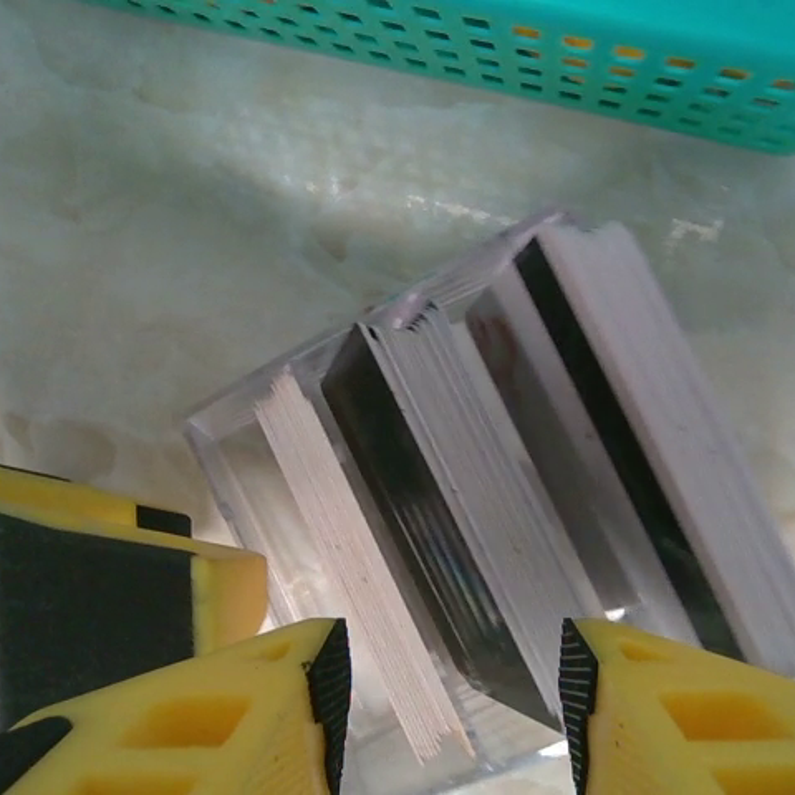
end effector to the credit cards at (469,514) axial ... 33 millimetres.
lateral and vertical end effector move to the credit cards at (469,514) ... 3 millimetres right, 0 millimetres up.
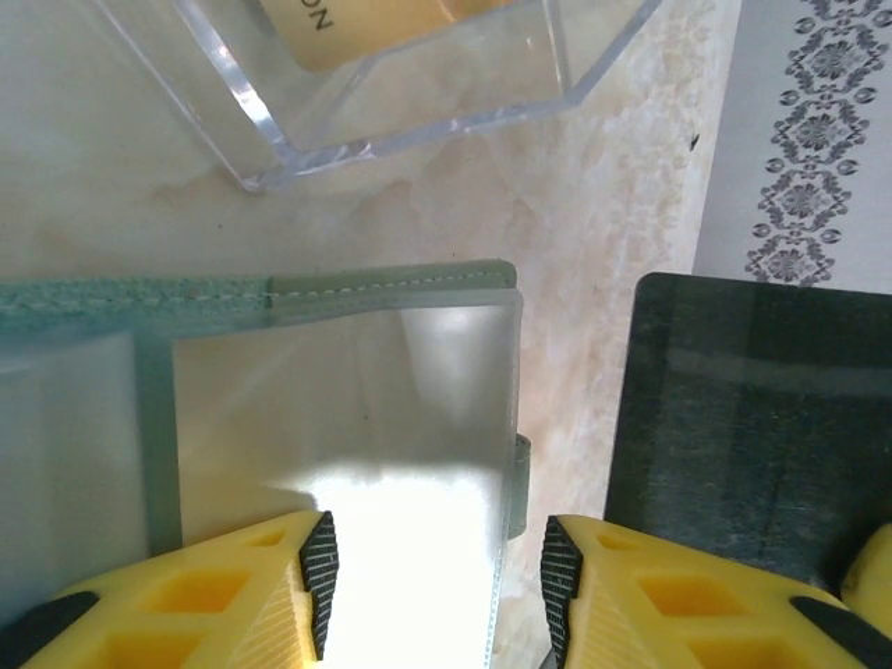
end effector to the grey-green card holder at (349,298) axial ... 21 millimetres.
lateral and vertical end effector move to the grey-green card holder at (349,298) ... 16 millimetres left, 36 millimetres up.
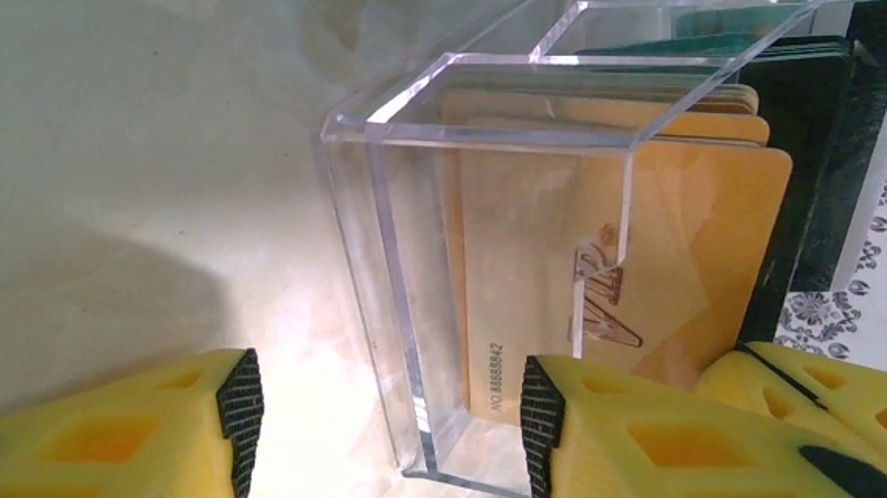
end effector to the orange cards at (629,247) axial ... 23 millimetres.
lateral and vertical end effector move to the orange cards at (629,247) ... 43 millimetres right, 9 millimetres up.
